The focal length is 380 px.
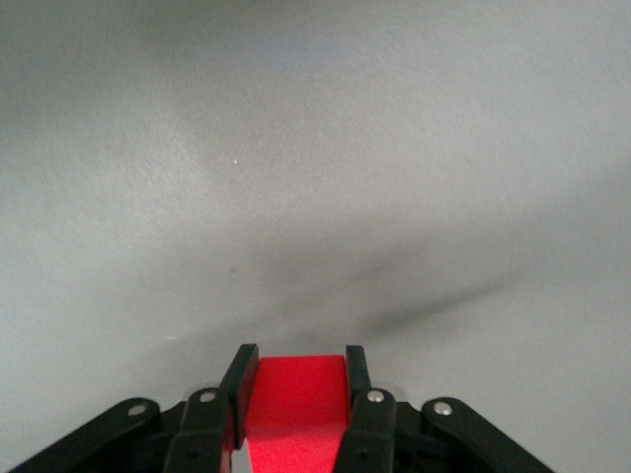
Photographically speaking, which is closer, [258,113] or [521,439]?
[258,113]

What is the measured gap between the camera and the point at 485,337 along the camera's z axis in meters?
0.220

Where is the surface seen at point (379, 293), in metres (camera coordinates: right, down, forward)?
(0.034, 0.031, 0.215)

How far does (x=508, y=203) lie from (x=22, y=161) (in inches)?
10.23

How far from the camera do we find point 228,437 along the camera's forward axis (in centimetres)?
10.8

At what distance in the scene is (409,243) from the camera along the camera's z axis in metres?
0.207

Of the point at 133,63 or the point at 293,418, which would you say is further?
the point at 133,63

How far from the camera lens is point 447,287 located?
0.213 metres

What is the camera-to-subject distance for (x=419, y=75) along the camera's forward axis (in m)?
0.186

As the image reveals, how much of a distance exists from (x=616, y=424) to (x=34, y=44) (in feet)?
1.274

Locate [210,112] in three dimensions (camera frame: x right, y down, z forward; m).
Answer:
(-0.055, -0.064, 0.193)

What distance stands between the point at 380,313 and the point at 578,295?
0.111 meters

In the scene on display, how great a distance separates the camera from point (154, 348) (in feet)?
0.750

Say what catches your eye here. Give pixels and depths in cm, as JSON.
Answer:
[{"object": "red cube", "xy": [297, 404], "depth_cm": 12.5}]

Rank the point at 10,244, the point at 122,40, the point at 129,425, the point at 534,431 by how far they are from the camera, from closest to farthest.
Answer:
the point at 129,425 < the point at 122,40 < the point at 10,244 < the point at 534,431

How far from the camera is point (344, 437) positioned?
3.60 inches

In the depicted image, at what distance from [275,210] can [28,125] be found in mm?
137

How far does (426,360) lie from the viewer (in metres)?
0.225
